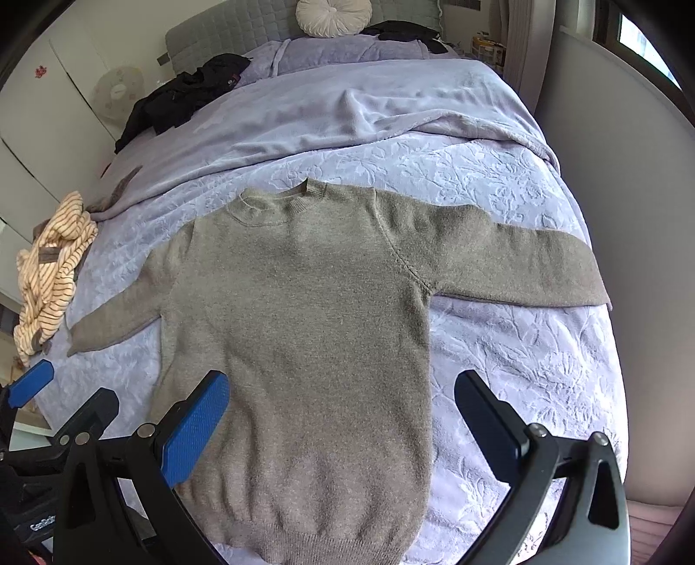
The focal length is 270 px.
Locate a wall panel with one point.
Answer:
[629,195]

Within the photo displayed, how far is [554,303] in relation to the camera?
0.900ft

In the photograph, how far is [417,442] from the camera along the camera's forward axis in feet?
0.815

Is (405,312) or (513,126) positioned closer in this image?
(405,312)

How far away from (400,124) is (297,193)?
0.269 m

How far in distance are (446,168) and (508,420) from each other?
1.451ft

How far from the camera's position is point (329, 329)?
32.6 cm

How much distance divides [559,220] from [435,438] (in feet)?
1.244

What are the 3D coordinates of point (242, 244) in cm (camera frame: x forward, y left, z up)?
(38.7, 15.1, 8.1)

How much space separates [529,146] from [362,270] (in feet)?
1.478

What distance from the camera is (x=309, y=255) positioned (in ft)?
1.184

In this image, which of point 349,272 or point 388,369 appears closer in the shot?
point 388,369

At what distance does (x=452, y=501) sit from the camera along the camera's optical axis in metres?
0.209

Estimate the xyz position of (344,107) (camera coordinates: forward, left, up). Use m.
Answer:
(0.487, -0.009, 0.424)

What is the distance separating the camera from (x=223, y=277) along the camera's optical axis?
14.99 inches

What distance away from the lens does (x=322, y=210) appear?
0.394 m

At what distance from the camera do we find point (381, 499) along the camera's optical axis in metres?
0.216

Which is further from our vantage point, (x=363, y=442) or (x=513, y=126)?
(x=513, y=126)
